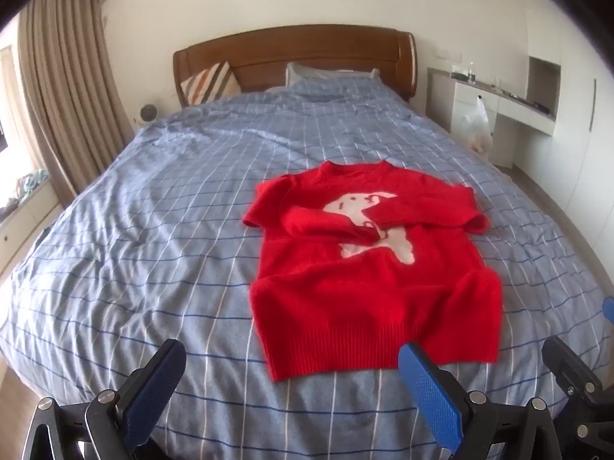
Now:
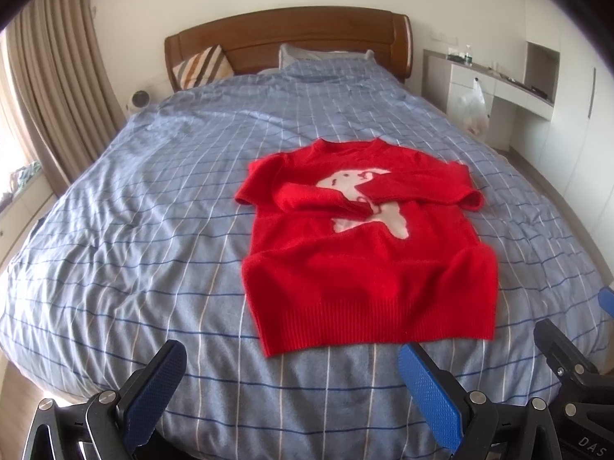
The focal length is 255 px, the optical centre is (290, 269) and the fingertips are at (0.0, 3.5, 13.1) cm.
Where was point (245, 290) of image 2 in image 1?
[253, 314]
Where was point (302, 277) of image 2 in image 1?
[309, 303]
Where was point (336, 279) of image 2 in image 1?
[343, 305]
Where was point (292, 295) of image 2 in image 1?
[300, 320]
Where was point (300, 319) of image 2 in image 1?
[307, 345]
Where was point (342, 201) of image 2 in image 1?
[349, 227]
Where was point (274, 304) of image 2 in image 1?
[281, 330]
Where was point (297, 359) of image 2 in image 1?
[303, 383]
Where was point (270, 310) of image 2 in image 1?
[277, 335]
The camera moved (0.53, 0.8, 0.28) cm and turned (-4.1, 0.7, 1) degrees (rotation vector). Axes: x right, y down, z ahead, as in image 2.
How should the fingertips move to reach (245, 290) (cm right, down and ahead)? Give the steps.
In image 1: (253, 314)
Lens distortion: small
With the camera's turn undone = (253, 314) rotated by (4.1, -0.7, -1) degrees = (251, 296)
Shift in x = 251 - 245 = 6 px, too small to triangulate
Depth by eye ~ 26.3 cm
Right of the camera = (x - centre x) * depth / focal length = (245 - 290) * 26.3 / 255 = -4.6 cm
Down from the camera = (y - centre y) * depth / focal length = (290 - 269) * 26.3 / 255 = 2.2 cm
From the fingertips = (right, down, depth) - fingertips = (-4.6, 2.2, 26.3) - (0.0, 3.5, 13.1) = (-4.6, -1.3, 13.2) cm
Between the fingers? no
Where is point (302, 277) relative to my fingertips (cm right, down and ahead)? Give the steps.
In image 1: (309, 303)
Lens distortion: small
With the camera's turn undone = (309, 303) rotated by (4.1, -0.7, -1) degrees = (306, 284)
Shift in y = 284 - 277 = 7 px, too small to triangulate
Depth by eye ~ 27.2 cm
Right of the camera = (x - centre x) * depth / focal length = (302 - 290) * 27.2 / 255 = 1.3 cm
Down from the camera = (y - centre y) * depth / focal length = (277 - 269) * 27.2 / 255 = 0.9 cm
From the fingertips = (right, down, depth) - fingertips = (1.3, 0.9, 27.2) - (0.0, 3.5, 13.1) = (1.3, -2.6, 14.1) cm
Between the fingers? no
